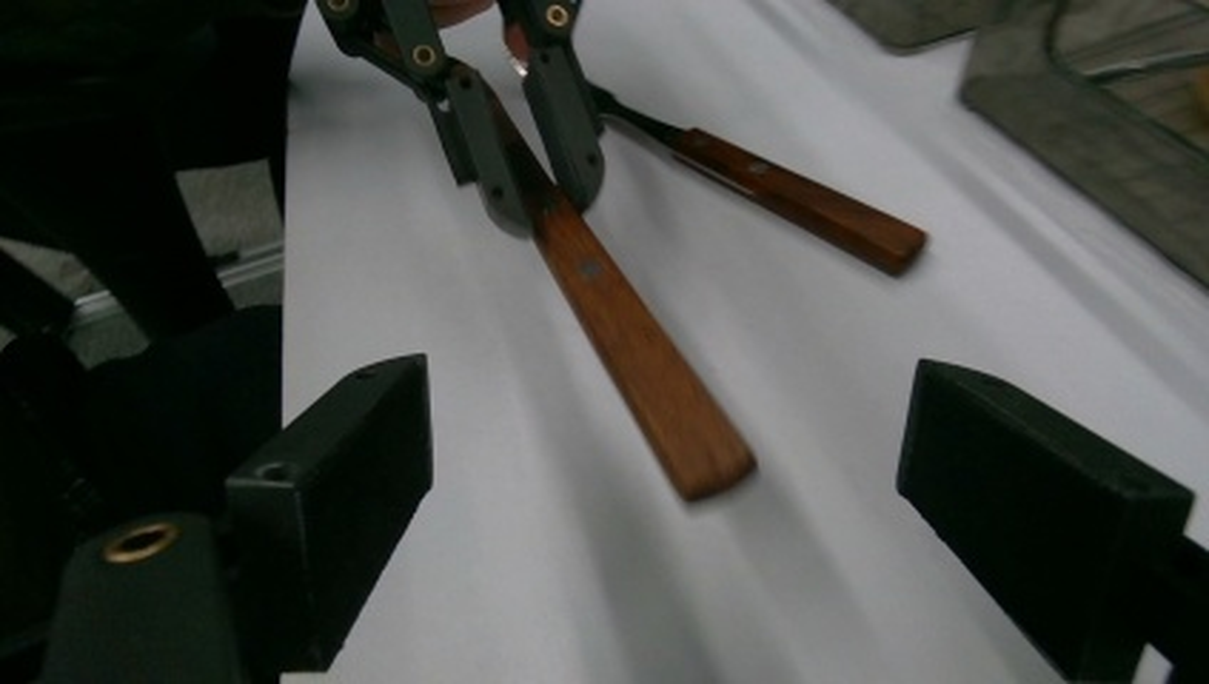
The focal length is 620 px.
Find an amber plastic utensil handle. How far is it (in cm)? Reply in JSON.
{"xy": [879, 237], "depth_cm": 19.0}
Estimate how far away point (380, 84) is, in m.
0.314
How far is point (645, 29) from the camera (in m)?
0.305
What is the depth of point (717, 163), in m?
0.224
